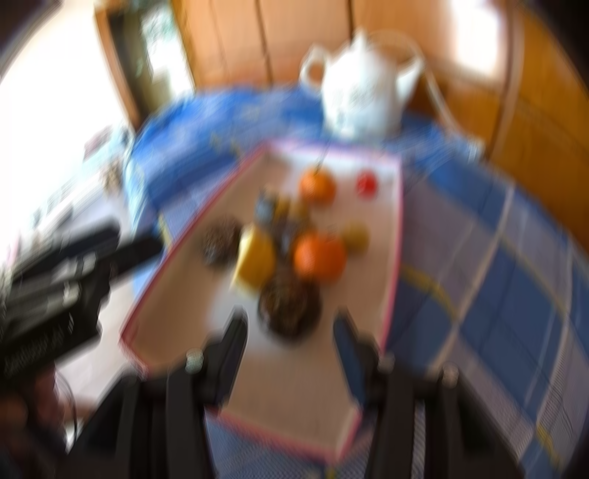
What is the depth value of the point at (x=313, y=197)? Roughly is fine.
Around 228 millimeters.
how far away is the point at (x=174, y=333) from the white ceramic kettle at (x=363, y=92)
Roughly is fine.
It comes to 399 millimeters.
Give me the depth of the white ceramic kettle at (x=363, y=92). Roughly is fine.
I'd estimate 271 millimeters.
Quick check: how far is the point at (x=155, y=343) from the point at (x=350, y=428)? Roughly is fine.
Close to 167 millimeters.
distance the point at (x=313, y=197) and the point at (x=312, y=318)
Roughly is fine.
approx 131 millimeters
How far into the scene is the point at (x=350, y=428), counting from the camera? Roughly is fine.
Close to 96 millimeters.
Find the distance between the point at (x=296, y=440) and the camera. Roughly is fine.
About 111 millimeters.
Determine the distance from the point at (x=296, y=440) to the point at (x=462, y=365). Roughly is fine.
roughly 139 millimeters
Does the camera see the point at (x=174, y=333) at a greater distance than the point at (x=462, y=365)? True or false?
true
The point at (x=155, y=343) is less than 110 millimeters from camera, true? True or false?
false
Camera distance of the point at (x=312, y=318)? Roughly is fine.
The depth is 147 millimeters.
